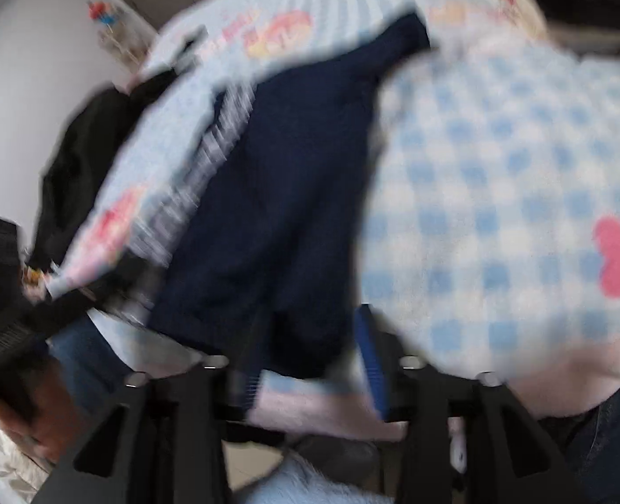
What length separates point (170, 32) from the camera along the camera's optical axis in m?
0.924

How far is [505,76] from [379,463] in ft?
1.538

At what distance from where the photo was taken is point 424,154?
0.453ft

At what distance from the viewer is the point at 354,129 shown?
154 millimetres

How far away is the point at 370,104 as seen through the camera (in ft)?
0.528

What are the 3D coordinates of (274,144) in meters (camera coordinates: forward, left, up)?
(0.175, 0.024, 0.074)

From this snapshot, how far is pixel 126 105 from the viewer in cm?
47.1

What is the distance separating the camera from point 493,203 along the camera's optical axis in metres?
0.110

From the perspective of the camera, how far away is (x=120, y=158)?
45.1 centimetres

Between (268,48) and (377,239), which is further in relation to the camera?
(268,48)

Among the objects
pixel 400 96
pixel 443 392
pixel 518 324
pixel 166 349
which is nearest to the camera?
pixel 443 392

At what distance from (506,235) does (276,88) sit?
0.688ft

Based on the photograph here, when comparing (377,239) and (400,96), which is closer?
(377,239)

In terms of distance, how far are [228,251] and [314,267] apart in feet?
0.178

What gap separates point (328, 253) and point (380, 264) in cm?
2.6

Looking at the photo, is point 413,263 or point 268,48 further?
point 268,48

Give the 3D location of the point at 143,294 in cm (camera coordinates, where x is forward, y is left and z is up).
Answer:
(15.4, 11.1, -2.9)

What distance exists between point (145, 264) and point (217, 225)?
0.055 metres

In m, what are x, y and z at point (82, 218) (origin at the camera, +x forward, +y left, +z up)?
(0.386, 0.444, 0.060)

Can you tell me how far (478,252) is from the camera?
109 millimetres

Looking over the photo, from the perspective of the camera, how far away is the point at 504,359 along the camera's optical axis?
0.297 ft

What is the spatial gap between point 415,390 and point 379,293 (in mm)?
62

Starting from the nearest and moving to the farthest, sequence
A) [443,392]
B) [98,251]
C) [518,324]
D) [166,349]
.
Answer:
1. [443,392]
2. [518,324]
3. [166,349]
4. [98,251]
